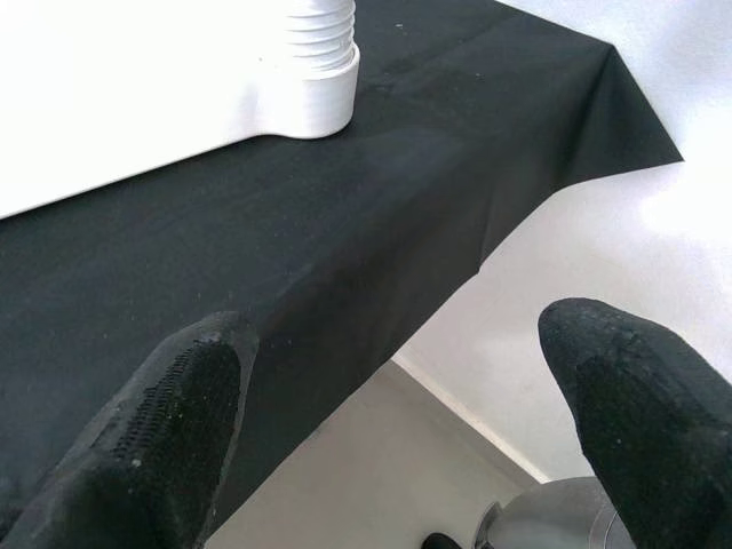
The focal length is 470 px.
> Please tell me the depth of pixel column 428, row 402 as seen from the camera. (Unit: metres) Digits only.
0.886
> Pixel column 665, row 343 is less than 0.05 m from camera, true?
No.
> What is the true 3D distance from pixel column 428, row 402 to pixel column 45, row 404, in metres? Digits only.
0.774
> Find the depth of pixel column 161, row 397. (Unit: metres) Digits only.
0.068
> From the camera, how far is pixel column 618, row 469, in metres? Digits only.
0.075
> What's the depth of pixel column 299, row 329 in this frame, in metres? Digits only.
0.229
